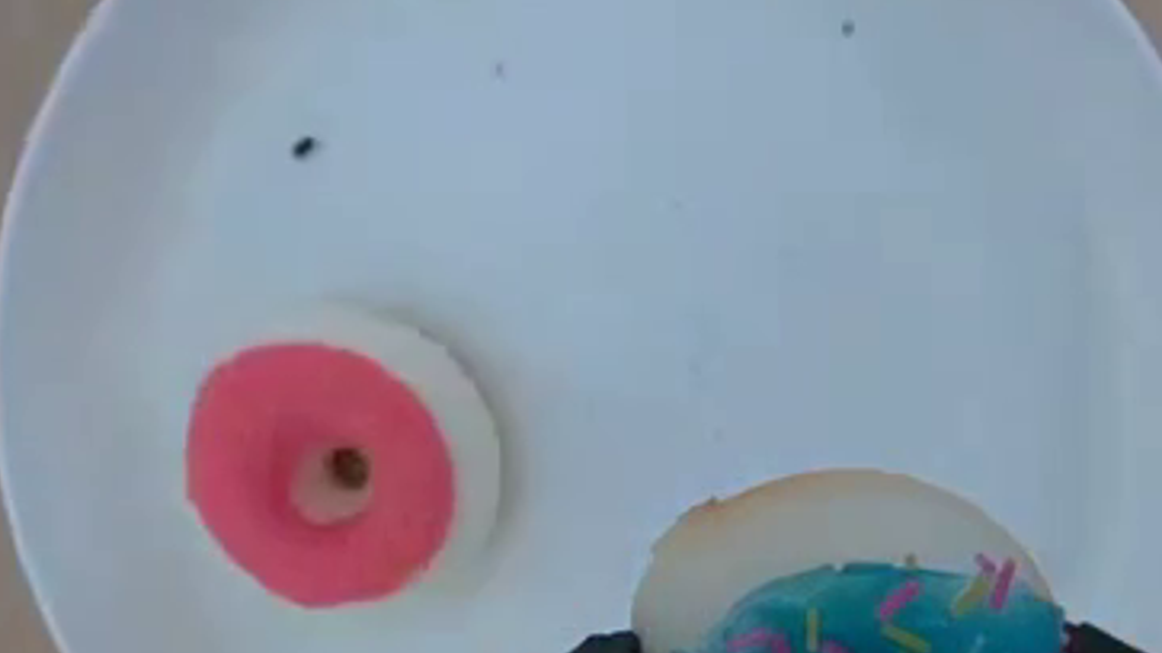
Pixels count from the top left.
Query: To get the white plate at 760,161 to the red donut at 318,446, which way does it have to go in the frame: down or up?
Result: down
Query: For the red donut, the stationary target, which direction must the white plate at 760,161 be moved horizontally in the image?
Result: left
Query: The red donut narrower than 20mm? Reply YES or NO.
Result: NO.
